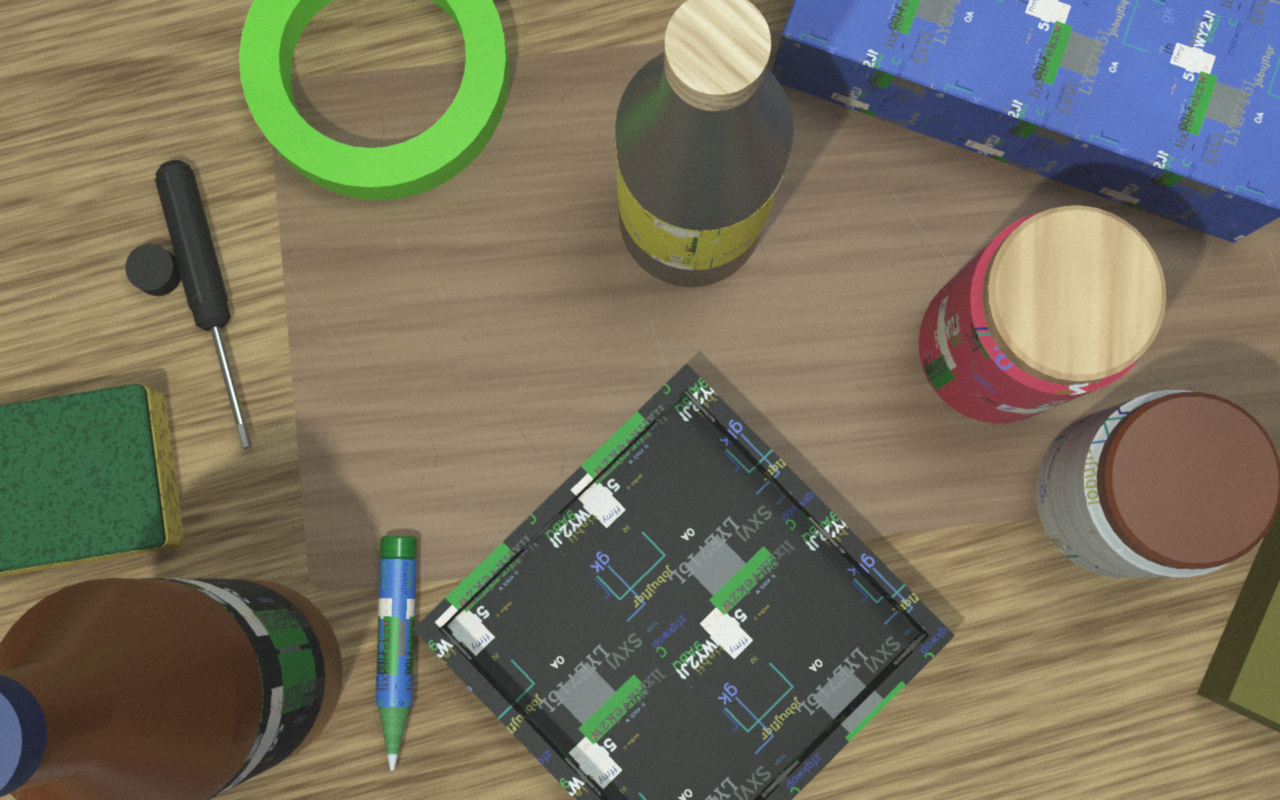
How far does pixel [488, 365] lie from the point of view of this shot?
Roughly 27.9in

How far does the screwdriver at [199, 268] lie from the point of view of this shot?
Roughly 27.4in

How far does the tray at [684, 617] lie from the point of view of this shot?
Roughly 27.3in

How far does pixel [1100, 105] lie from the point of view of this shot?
Roughly 25.9in

